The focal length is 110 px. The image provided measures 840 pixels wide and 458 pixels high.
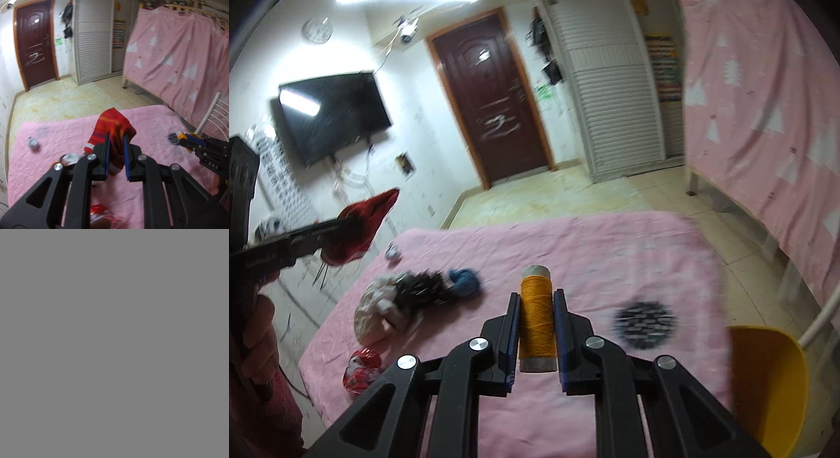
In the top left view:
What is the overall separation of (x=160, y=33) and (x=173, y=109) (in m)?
1.057

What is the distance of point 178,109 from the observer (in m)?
1.191

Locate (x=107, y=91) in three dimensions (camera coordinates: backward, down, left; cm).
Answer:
(-192.3, -42.2, 11.6)

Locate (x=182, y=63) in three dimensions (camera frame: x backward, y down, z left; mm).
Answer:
(-1025, -617, -828)

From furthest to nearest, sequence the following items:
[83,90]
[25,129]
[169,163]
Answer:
[83,90] → [25,129] → [169,163]

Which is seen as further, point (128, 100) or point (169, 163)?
point (128, 100)

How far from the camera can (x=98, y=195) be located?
0.180 m

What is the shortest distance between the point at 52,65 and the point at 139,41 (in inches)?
73.71

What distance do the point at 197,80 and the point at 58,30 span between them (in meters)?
2.573

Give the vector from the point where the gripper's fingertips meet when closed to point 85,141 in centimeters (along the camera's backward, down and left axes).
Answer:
(-14.9, 4.3, 7.9)

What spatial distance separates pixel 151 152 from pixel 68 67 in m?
2.589

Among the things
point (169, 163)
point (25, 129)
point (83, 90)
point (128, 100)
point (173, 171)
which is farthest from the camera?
point (83, 90)

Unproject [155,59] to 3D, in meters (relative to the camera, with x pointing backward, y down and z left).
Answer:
(-1.274, -0.748, -0.564)

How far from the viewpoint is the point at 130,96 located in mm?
1817

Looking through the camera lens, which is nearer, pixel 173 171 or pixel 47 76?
pixel 173 171

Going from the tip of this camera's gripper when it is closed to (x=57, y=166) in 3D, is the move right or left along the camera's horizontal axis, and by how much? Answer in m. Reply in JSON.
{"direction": "left", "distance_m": 0.045}

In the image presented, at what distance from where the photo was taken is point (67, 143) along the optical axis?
269mm

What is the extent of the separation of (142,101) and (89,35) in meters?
1.507

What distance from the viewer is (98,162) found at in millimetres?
78

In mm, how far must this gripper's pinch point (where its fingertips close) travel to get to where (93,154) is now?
53

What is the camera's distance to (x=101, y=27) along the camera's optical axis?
4.982ft

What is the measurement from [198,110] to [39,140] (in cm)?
141.7

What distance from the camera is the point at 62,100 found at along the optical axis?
5.491ft

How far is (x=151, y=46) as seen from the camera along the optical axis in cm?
124.0

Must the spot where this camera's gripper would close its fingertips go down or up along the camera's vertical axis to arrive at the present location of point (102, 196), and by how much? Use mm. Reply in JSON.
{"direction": "down", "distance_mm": 141}

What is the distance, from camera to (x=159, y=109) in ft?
1.279
